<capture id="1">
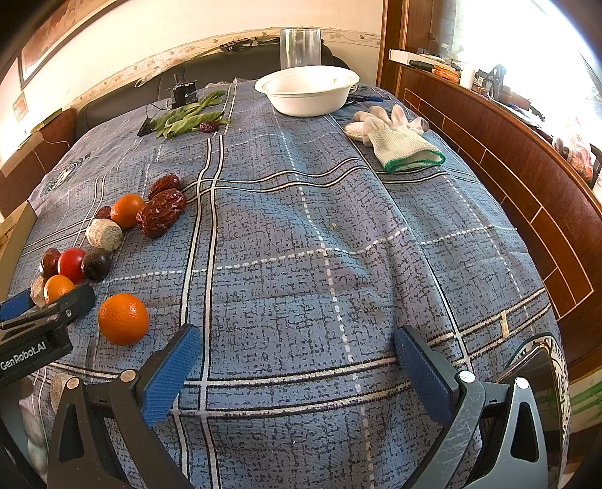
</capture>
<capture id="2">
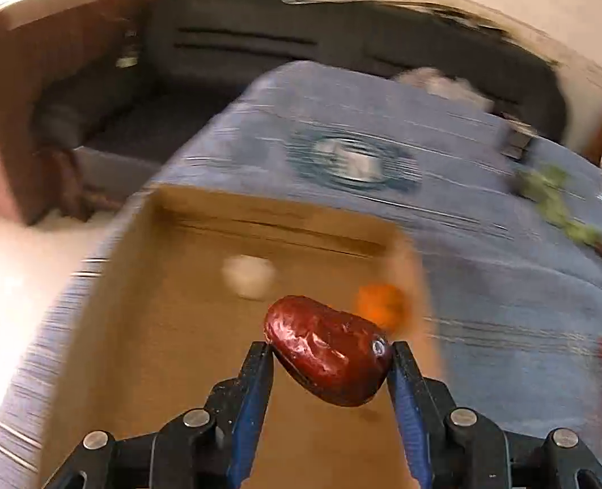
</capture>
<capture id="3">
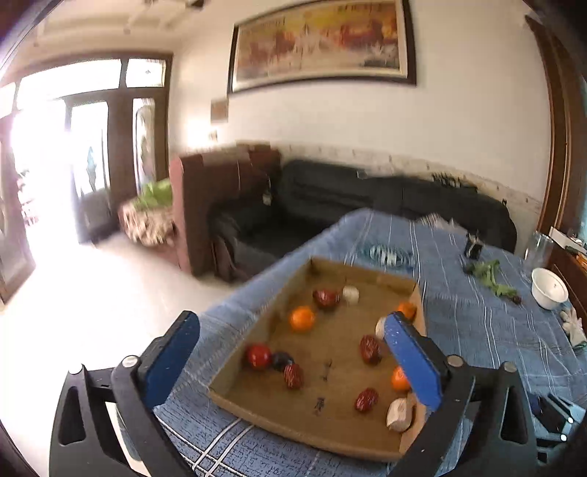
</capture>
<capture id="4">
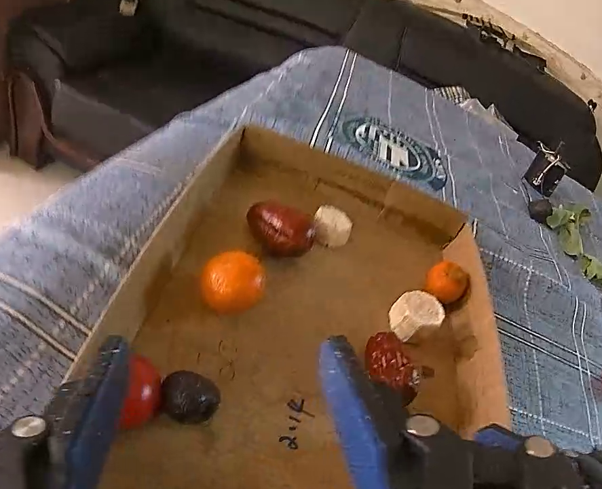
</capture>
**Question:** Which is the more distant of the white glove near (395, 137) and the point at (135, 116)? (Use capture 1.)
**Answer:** The point at (135, 116) is the more distant one.

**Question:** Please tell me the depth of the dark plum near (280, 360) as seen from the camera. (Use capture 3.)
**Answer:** The dark plum near (280, 360) sits about 0.23 m away.

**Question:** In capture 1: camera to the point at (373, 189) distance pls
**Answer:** 0.16 m.

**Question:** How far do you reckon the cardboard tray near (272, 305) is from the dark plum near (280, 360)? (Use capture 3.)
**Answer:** Close to 0.08 m.

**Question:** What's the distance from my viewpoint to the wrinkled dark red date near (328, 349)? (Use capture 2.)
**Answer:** 0.10 m from the camera.

